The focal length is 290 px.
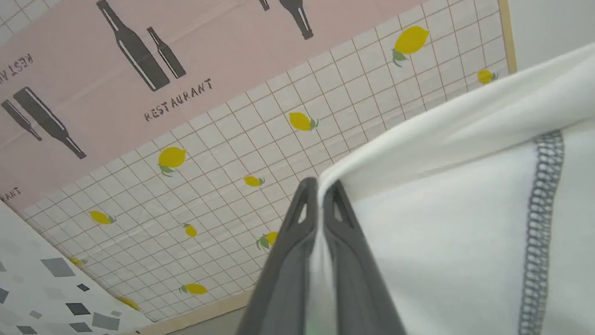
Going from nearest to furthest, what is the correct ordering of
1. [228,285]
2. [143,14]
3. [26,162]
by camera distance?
[143,14], [26,162], [228,285]

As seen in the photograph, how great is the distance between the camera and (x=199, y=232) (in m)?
0.819

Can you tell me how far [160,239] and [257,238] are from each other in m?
0.275

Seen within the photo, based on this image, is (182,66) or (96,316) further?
(96,316)

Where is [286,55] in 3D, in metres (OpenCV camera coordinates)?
(-0.023, -0.235, 0.600)

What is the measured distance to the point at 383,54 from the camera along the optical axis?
600mm

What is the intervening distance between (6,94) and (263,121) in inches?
22.16

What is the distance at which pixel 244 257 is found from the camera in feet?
2.861

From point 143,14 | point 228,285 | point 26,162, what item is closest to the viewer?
point 143,14

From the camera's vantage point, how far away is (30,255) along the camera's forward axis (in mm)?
841

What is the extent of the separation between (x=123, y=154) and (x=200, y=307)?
1.922ft

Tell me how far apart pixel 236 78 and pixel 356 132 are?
0.980 ft

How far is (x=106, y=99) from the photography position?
0.636 meters

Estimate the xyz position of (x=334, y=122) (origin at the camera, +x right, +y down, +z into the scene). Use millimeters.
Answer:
(87, -107, 670)

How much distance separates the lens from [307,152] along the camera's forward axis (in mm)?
707

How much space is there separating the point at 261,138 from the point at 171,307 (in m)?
0.707

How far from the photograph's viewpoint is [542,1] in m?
0.703

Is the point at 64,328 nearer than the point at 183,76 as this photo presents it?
No

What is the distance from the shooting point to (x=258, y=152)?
2.313 feet

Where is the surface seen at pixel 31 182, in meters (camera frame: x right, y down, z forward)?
(-0.676, 0.039, 0.729)

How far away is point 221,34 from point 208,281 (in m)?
0.732

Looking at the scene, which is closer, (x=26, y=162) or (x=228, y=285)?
(x=26, y=162)

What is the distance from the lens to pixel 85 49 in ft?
1.924
